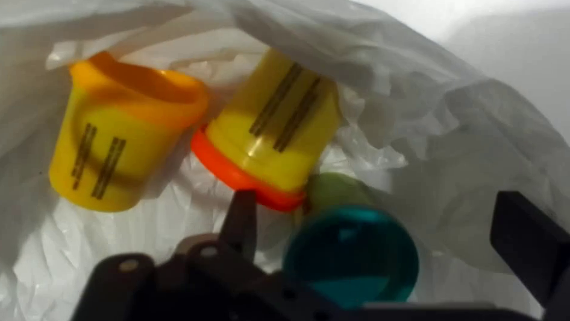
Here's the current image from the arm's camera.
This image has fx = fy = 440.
### what depth is the surface at column 404, row 8 at
1. 11.4 inches
2. 7.3 inches
2. 7.3 inches

### Looking at this photo, what's the depth of the surface at column 81, row 172?
1. 4.5 inches
2. 6.5 inches
3. 13.6 inches
4. 9.4 inches
2. 6.5 inches

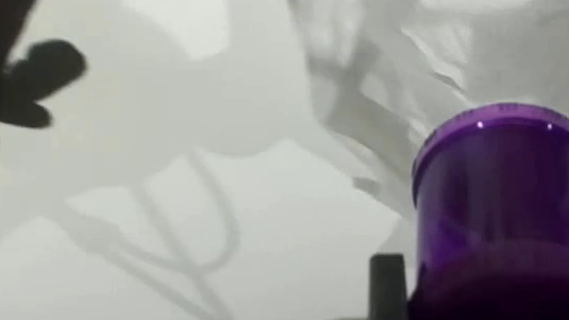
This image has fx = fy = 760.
### what depth is the surface at column 532, row 258 at
1. 3.5 inches
2. 5.3 inches
2. 5.3 inches

### Looking at this photo, what's the depth of the surface at column 180, row 294?
1. 10.3 inches
2. 27.2 inches
3. 6.4 inches
4. 16.8 inches
4. 16.8 inches

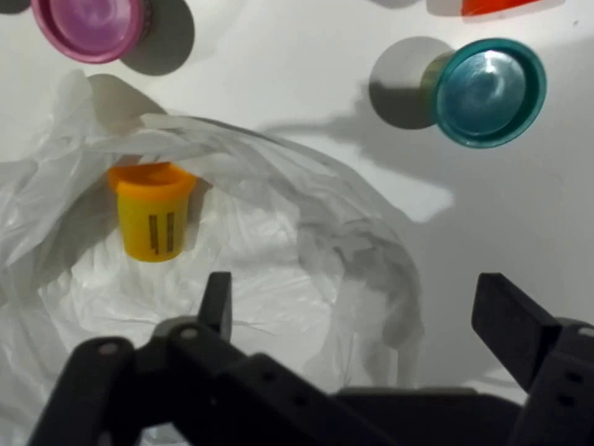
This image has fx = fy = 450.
### what depth is the surface at column 80, row 378 at
1. 3.7 inches
2. 1.5 inches
3. 2.3 inches
1. 3.7 inches

### Looking at this photo, what's the depth of the surface at column 486, row 131?
1. 3.7 inches
2. 14.4 inches
3. 5.8 inches
4. 9.2 inches
4. 9.2 inches

